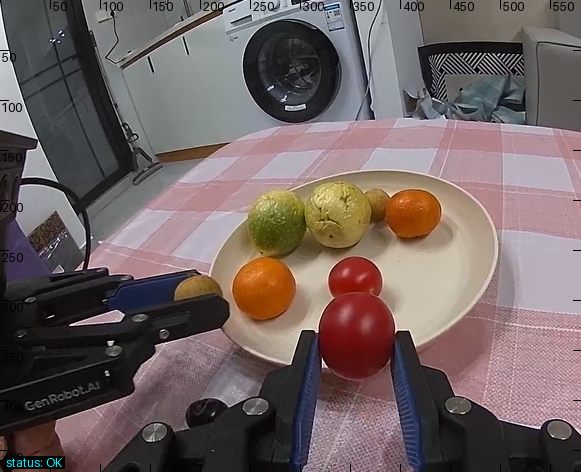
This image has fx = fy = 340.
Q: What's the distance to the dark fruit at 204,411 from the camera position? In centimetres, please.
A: 15.1 centimetres.
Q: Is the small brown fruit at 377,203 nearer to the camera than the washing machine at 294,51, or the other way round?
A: The small brown fruit.
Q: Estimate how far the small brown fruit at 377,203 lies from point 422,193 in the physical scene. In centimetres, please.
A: 3.8 centimetres.
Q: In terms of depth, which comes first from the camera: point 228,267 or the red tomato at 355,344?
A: The red tomato at 355,344.
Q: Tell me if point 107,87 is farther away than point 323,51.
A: Yes.
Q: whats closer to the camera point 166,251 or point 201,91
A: Point 166,251.
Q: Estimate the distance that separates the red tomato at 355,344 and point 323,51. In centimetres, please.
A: 133.8 centimetres.
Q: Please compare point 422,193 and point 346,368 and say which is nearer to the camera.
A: Point 346,368.
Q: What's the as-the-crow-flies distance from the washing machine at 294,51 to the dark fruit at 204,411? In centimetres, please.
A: 162.3 centimetres.
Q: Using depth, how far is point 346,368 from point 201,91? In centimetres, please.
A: 198.7 centimetres.
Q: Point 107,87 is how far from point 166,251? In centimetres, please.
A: 234.0 centimetres.
